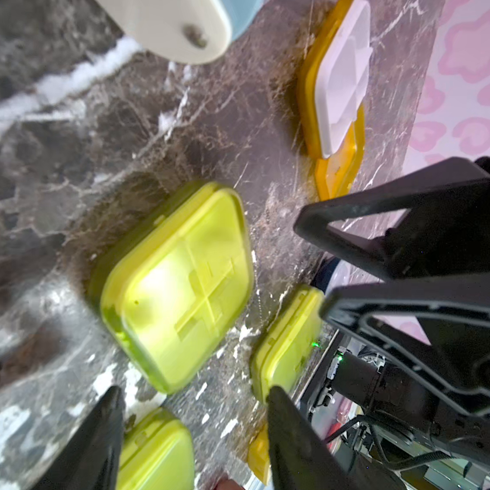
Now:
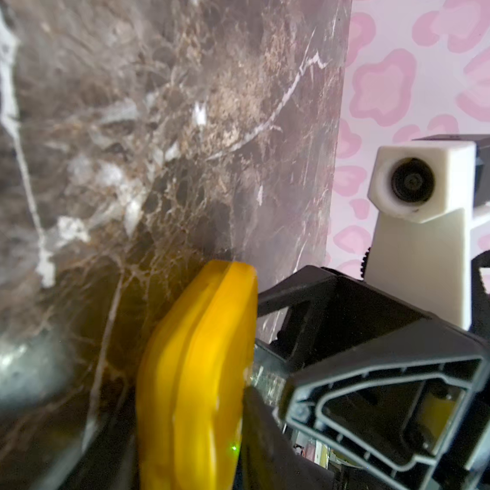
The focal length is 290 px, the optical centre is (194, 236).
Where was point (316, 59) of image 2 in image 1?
[416, 5]
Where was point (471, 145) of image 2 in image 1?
moved
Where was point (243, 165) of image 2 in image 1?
hidden
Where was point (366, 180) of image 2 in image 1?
[445, 135]
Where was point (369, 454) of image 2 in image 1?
moved
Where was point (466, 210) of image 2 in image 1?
moved
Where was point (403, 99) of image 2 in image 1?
out of view
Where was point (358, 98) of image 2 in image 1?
[448, 56]
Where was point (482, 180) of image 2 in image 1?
moved
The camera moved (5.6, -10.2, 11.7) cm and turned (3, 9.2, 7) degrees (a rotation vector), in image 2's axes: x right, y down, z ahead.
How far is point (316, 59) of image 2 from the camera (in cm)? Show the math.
Match in image 1: (416, 5)
Lens distortion: small, but non-square pixels can throw off triangulation
Depth by eye: about 22.3 cm
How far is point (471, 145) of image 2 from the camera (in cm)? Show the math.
Match in image 1: it moved, so can't triangulate
Depth by eye: about 11.7 cm
